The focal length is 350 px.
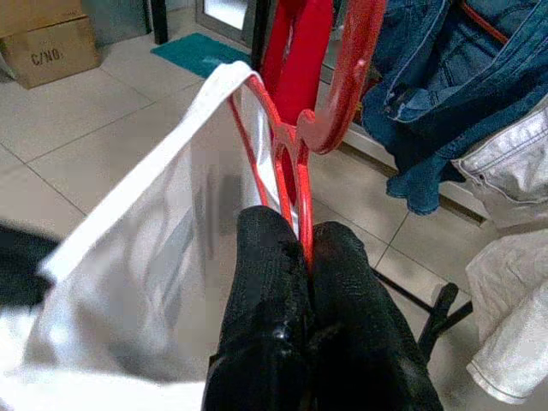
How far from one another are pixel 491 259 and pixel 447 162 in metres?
0.169

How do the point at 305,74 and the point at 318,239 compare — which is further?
the point at 305,74

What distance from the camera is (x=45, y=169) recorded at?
1119mm

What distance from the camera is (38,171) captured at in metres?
1.110

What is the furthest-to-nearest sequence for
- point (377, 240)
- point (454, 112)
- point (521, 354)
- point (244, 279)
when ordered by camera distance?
1. point (377, 240)
2. point (454, 112)
3. point (521, 354)
4. point (244, 279)

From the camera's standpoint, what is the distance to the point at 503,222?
53.7 centimetres

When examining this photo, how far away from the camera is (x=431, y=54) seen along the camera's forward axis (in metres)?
0.580

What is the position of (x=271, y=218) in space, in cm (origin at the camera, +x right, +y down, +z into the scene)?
(0.0, 0.4, 8.2)

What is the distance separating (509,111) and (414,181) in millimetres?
201

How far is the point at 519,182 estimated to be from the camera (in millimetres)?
461

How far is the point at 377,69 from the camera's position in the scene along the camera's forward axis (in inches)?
28.82

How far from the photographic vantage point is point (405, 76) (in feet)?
1.715

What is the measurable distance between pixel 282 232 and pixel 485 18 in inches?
22.02

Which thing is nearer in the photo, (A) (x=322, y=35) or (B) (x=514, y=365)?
(B) (x=514, y=365)

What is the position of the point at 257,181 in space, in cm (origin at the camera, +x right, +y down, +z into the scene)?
(-0.8, -1.0, 17.6)

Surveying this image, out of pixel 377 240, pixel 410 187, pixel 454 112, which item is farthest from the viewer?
pixel 377 240

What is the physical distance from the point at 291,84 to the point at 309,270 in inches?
20.55

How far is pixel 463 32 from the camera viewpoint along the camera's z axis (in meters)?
0.523

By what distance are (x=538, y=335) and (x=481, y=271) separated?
0.193m

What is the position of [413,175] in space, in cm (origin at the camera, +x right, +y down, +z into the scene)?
(25.5, -4.7, 62.7)

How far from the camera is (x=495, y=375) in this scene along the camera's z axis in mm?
407

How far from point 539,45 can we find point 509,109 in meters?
0.083

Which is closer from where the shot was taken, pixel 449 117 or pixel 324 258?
pixel 324 258
